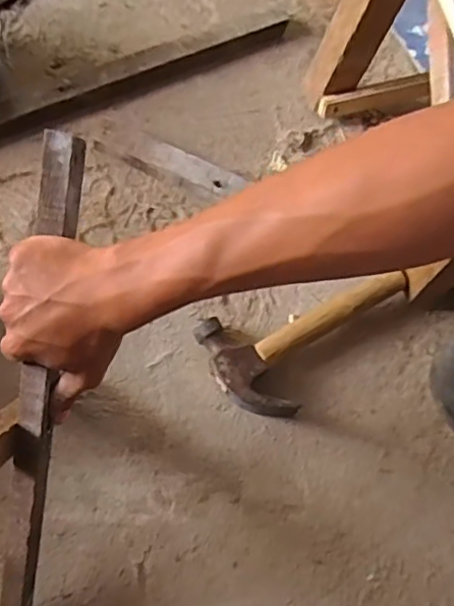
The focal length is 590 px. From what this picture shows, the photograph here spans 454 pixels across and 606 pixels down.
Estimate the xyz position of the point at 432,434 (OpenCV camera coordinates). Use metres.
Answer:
(0.206, 0.138, 0.624)

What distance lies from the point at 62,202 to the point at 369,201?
0.681 feet

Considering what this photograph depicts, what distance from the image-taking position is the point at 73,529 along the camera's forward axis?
0.536m

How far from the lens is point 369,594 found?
1.813 ft

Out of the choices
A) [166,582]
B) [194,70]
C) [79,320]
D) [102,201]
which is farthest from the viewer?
[194,70]

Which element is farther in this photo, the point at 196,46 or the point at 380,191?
the point at 196,46

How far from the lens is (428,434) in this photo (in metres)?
0.623

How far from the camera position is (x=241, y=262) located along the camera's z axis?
1.158 feet

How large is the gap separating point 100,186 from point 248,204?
1.183ft

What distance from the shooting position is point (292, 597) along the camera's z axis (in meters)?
0.542

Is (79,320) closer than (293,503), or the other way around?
(79,320)

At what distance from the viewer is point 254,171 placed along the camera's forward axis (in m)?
0.704

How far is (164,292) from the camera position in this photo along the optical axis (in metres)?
0.368

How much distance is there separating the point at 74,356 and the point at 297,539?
30.8 cm

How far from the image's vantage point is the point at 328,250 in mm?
337

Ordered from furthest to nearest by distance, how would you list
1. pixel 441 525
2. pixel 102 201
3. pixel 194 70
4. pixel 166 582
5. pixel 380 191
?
pixel 194 70
pixel 102 201
pixel 441 525
pixel 166 582
pixel 380 191

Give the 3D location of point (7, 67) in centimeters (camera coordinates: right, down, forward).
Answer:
(-25.4, -26.4, 70.0)

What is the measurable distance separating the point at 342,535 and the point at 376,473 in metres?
0.072

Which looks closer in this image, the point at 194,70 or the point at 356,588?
the point at 356,588

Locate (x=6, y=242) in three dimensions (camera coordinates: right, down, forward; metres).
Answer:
(-0.242, -0.065, 0.635)

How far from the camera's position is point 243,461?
0.586 metres

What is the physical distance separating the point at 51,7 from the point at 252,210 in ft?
1.801

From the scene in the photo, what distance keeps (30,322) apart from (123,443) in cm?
22.7
